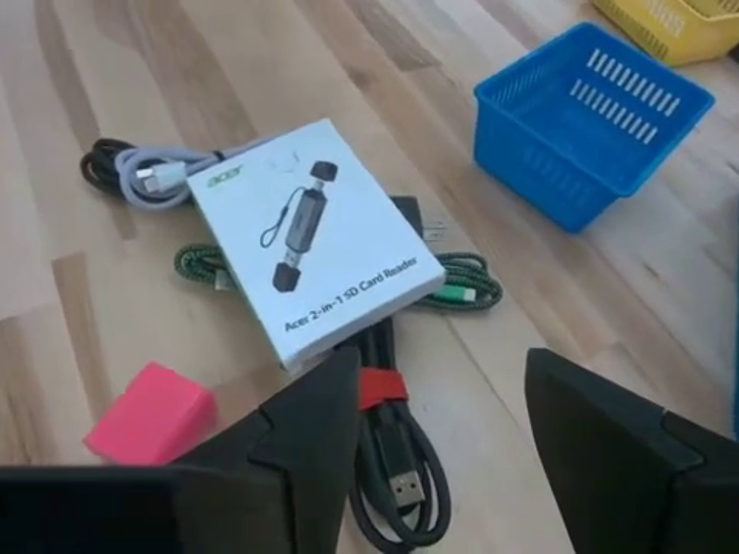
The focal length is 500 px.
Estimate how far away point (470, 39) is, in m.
0.445
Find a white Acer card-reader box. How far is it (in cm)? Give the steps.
Pixel: (331, 262)
Edges: (234, 279), (384, 192)
Span in pixels = √((384 − 234)² + (279 − 192)²) = 173 px
Physical span ≈ 8.4 cm
Distance from the camera = focal length × physical span ÷ span in pixels = 500 × 8.4 ÷ 173 = 24.3 cm
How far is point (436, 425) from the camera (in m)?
0.247
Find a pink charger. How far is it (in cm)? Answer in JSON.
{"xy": [160, 416], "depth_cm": 19.5}
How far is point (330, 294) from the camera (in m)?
0.225
